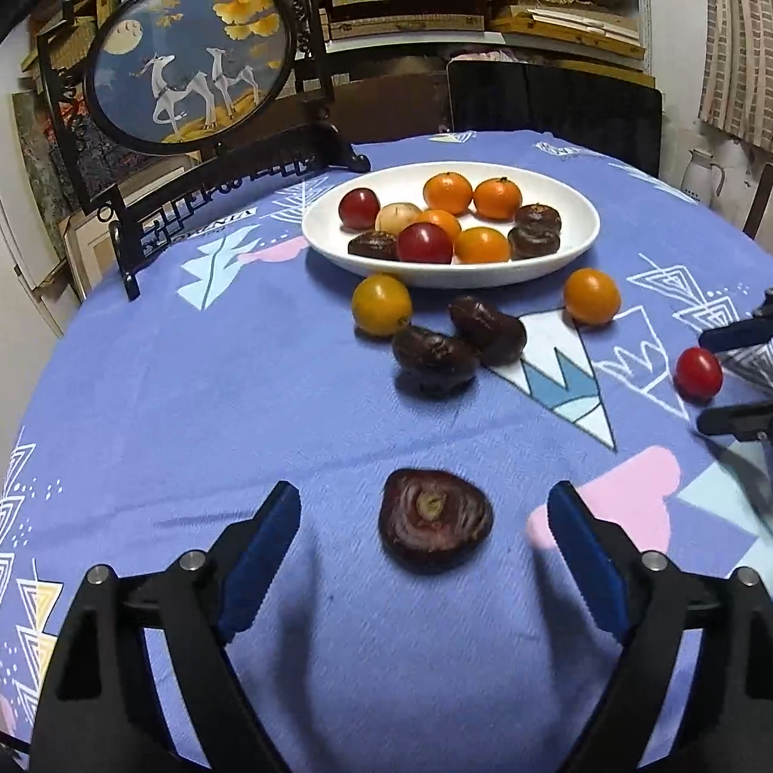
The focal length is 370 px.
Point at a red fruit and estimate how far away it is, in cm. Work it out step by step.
Position in the image: (423, 242)
Endpoints: (397, 241), (452, 244)
Apparent size = sqrt((452 - 397)^2 + (244 - 241)^2) = 55 px
Physical size: about 3.5 cm
Depth = focal length * physical size / apparent size = 370 * 3.5 / 55 = 23.5 cm
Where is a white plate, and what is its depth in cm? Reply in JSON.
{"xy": [399, 184], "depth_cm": 35.9}
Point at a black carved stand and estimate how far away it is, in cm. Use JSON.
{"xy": [148, 223], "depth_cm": 34.1}
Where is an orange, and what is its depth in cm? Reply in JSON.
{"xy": [591, 296], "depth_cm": 19.7}
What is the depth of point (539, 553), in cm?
13.1
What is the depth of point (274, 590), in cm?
12.7
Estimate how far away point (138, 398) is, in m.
0.21
